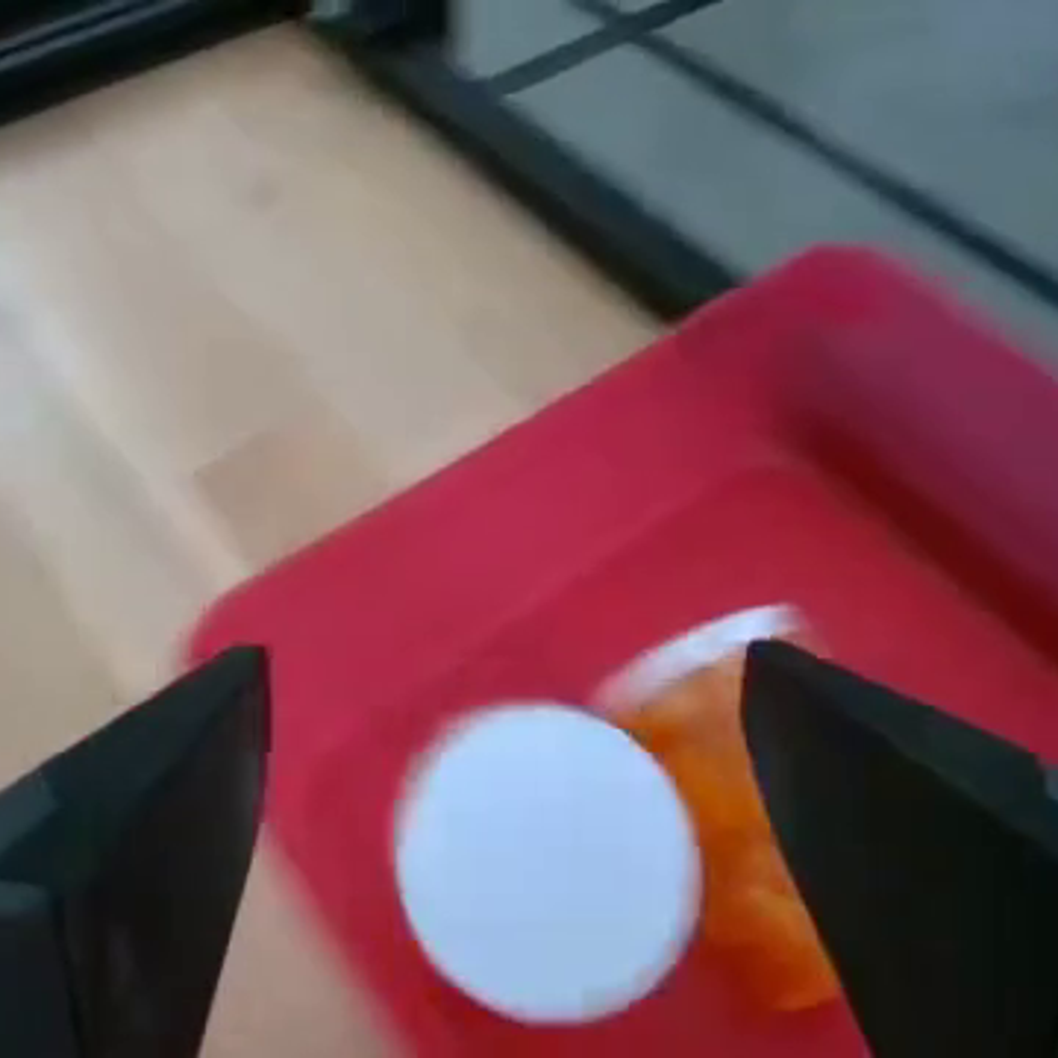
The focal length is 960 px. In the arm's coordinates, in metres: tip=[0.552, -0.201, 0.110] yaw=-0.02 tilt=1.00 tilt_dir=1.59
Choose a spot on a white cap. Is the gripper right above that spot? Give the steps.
White cap: at (548, 853)
Going straight down, the gripper lands at: (521, 838)
Gap right in the picture ≈ 0.004 m
Gap up in the picture ≈ -0.002 m
Picture right, in the arm's axes = (cos(yaw), sin(yaw)) = (cos(-0.02), sin(-0.02)) = (1.000, -0.020)
Picture up, in the arm's axes = (-sin(yaw), cos(yaw)) = (0.020, 1.000)
Move = gap right * picture right + gap up * picture up = 0.004 * (1.000, -0.020) + (-0.002) * (0.020, 1.000) = (0.004, -0.002) m
Target = tip + move = (0.552, -0.201) + (0.004, -0.002) = (0.556, -0.203) m
Length of the move = sqrt(0.004^2 + (-0.002)^2) = 0.004 m
Lined up (within 0.02 m)? 0.004 < 0.02, so yes
